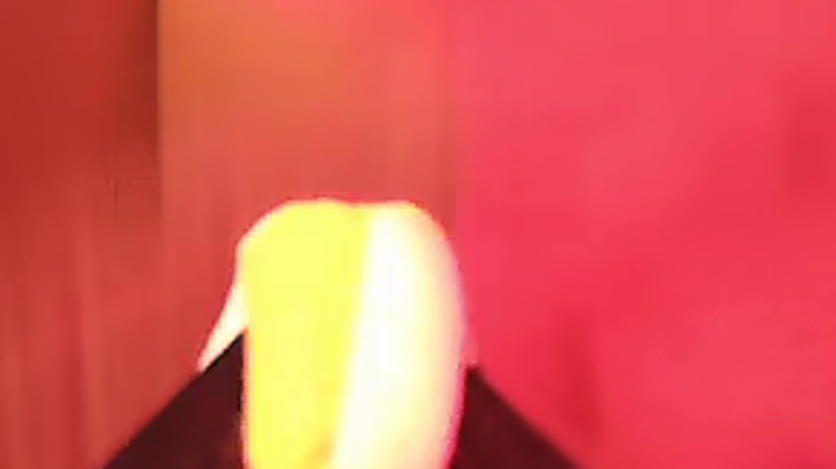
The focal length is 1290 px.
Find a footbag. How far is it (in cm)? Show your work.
Location: (344, 370)
Edge pixels: (244, 393), (459, 393)
Span in pixels = 459 - 244 = 215 px
Real span ≈ 1.5 cm
Depth = focal length × real span / span in pixels = 1290 × 1.5 / 215 = 9.0 cm
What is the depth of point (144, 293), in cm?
22.0
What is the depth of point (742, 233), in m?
0.497
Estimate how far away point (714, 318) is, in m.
0.459
